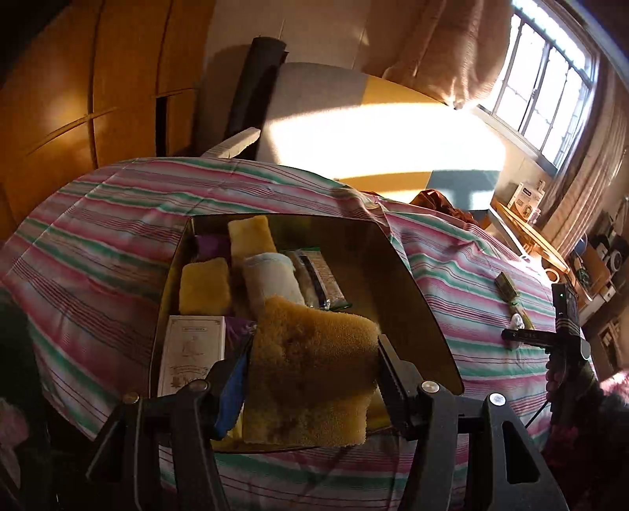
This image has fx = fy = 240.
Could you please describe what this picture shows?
The picture shows a table covered with a striped cloth, on which a tray holds sponge-like items and packages, with black gripper parts in the foreground and a bright window behind.
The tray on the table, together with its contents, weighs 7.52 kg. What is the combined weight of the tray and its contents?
7.52 kg
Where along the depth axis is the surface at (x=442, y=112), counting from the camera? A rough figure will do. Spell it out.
seventy-six centimetres
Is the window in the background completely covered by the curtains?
No, the window is not completely covered.
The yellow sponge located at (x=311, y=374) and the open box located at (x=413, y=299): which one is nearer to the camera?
the yellow sponge
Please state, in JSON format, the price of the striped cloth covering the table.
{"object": "striped cloth", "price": null, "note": "The price cannot be determined from the photo."}
